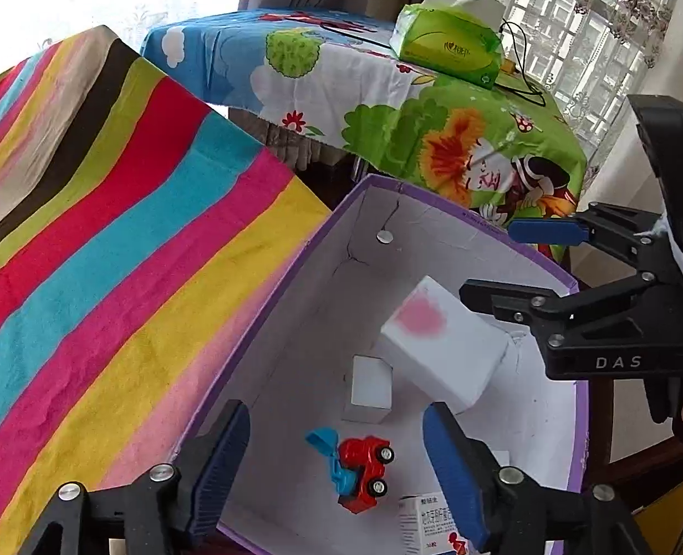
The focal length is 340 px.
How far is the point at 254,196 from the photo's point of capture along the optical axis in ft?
0.93

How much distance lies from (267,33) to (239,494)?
51.7 centimetres

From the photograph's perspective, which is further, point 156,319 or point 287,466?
point 287,466

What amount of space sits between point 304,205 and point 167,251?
119 millimetres

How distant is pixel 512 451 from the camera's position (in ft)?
0.85

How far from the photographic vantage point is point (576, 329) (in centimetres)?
11.6

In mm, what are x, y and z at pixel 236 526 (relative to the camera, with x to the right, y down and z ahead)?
(-56, 130, 139)

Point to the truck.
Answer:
[360,471]

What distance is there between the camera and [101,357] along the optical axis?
0.17 meters

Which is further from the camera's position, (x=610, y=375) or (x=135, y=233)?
(x=135, y=233)

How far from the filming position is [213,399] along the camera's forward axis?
0.538 ft

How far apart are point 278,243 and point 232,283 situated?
1.99 inches

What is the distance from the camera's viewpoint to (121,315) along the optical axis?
0.19 meters

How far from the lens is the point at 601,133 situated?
1.26 m

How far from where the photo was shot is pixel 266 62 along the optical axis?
0.38 m

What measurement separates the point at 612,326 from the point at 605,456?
1.25 m

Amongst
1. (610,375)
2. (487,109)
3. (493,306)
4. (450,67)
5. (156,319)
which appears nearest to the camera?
(610,375)

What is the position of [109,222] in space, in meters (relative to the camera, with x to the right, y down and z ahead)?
(-0.198, -0.053, 0.242)
